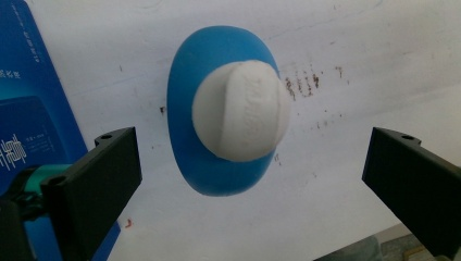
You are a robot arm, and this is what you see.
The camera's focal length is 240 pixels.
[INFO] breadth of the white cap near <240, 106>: 29 mm.
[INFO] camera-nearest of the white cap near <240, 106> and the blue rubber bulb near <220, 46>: The white cap.
